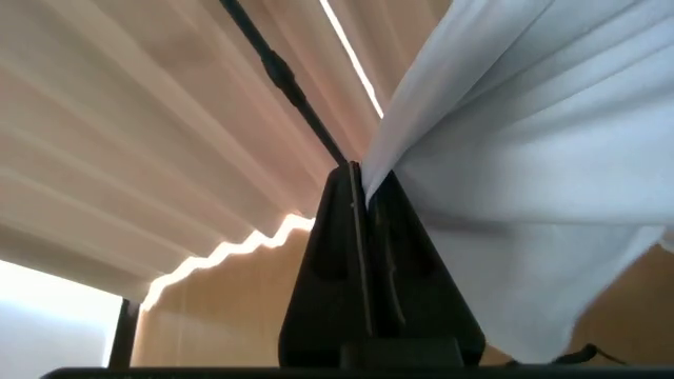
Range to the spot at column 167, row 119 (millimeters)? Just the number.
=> 921
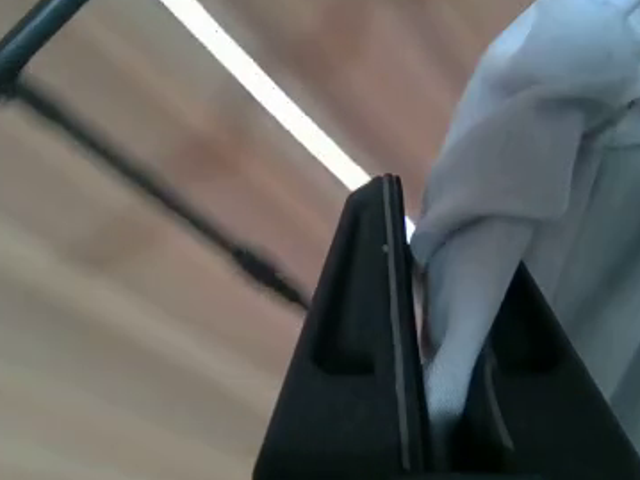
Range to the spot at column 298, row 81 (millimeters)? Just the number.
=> 817
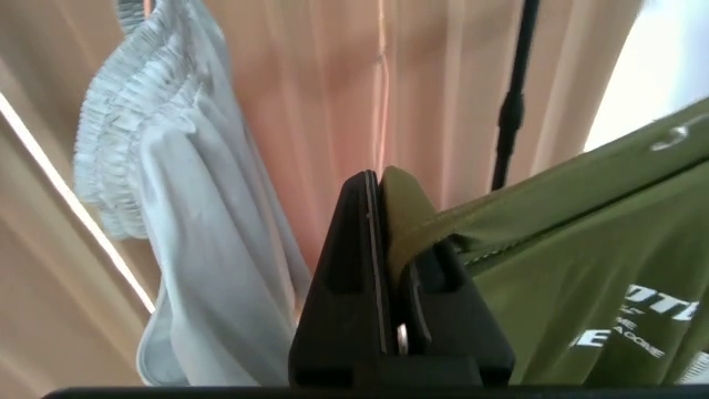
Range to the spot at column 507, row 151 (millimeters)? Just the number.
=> 542
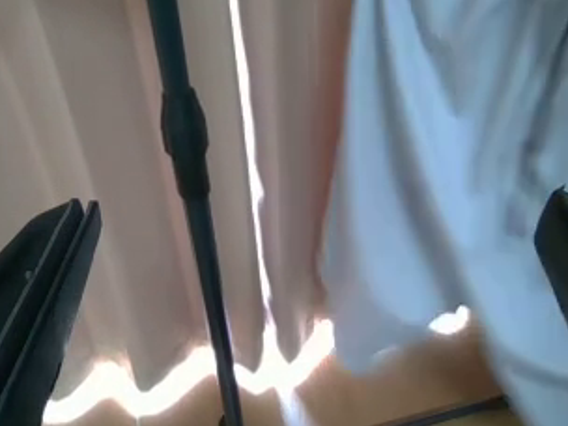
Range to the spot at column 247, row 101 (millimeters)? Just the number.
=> 802
